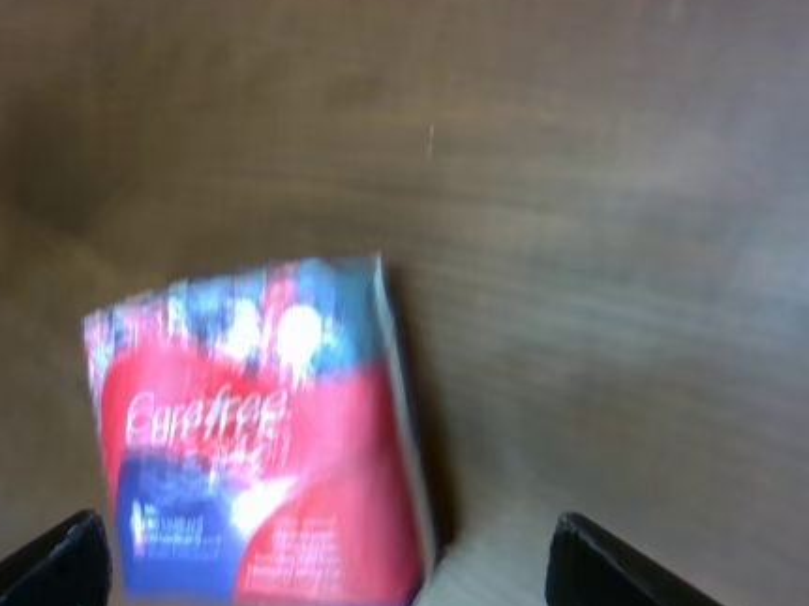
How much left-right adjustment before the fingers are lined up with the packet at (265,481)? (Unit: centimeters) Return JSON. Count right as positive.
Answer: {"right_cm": -2.1}
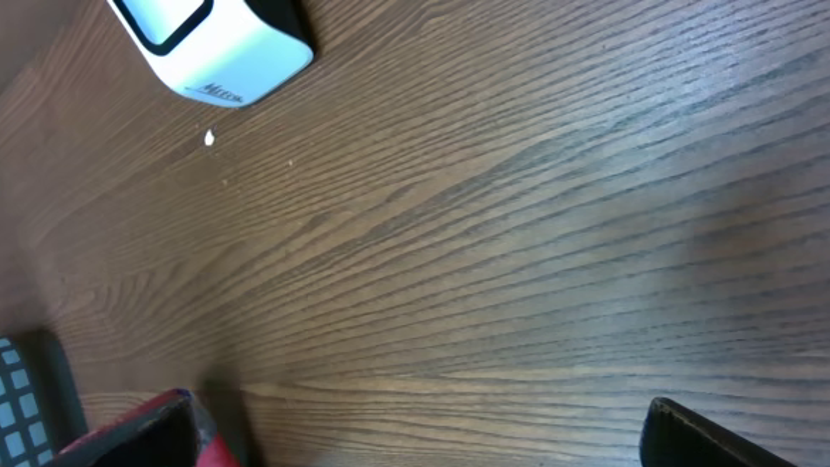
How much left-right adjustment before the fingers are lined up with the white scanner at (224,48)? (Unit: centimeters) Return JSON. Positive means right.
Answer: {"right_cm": -11.1}
